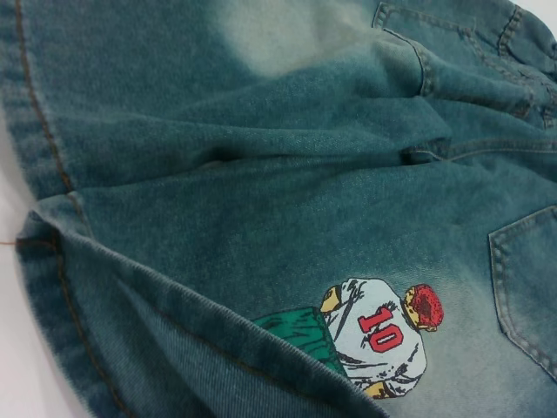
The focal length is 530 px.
Quick sanity check: the spot at (31,399) more than 90 millimeters out from the camera? True or false?

true

Say whether the spot at (424,186) is located less than 530 millimeters from the camera that shot this. True or false?

true

The spot at (83,279) is how far from the camera (mm)? No need to be exact.

around 197 millimeters

what depth is the spot at (533,304) at
Use mm. No need to be exact.

around 324 millimeters

